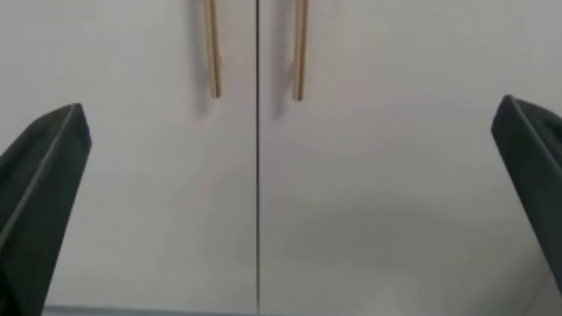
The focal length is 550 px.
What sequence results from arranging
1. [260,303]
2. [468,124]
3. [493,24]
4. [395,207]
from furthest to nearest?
1. [260,303]
2. [395,207]
3. [468,124]
4. [493,24]

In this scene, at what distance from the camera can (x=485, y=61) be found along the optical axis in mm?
509

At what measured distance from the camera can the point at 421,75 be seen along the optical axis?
520mm

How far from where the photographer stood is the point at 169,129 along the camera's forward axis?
1.874ft

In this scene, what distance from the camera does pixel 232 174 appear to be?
61.8 centimetres

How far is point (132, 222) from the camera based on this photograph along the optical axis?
2.236ft

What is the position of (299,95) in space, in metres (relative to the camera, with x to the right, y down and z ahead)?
(0.016, -0.057, 0.503)

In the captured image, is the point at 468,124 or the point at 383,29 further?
the point at 468,124

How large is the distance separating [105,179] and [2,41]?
7.67 inches

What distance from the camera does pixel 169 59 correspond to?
20.08 inches

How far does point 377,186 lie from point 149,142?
0.257 m

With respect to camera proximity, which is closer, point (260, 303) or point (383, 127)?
point (383, 127)

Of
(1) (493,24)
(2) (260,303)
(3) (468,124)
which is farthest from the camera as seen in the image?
(2) (260,303)

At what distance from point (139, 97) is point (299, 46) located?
0.179m

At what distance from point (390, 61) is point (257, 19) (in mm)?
129

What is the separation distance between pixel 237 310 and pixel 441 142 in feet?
1.346

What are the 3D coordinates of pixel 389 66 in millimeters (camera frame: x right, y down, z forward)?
(99, -85, 514)

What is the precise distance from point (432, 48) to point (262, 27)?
0.505ft

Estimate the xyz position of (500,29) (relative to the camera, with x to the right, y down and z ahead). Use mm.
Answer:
(190, -112, 486)

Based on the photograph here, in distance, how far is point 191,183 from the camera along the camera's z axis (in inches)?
24.81

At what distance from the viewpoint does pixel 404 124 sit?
56.3 centimetres

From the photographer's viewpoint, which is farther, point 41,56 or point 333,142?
point 333,142

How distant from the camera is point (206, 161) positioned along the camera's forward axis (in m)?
0.603
